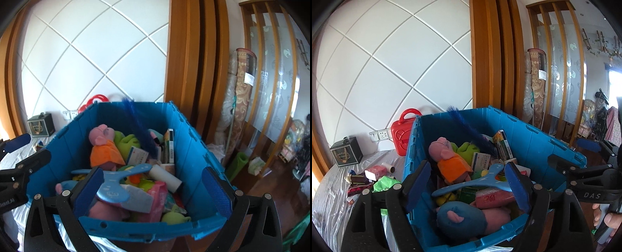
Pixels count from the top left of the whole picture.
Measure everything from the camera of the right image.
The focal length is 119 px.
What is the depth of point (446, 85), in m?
0.790
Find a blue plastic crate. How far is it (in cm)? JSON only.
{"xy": [534, 139], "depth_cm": 34.3}
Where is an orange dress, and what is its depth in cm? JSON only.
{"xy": [447, 161], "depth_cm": 36.4}
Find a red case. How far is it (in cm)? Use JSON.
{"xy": [402, 135], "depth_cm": 62.9}
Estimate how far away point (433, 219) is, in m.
0.182
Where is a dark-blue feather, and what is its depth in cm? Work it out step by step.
Pixel: (472, 131)
Edge pixels: (447, 108), (497, 157)
Size in pixels = sqrt((497 - 447)**2 + (157 - 108)**2) = 70 px
True size ~ 31.1 cm
Distance = focal length * true size / size in pixels = 119 * 31.1 / 70 = 52.9 cm
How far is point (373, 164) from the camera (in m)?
0.590
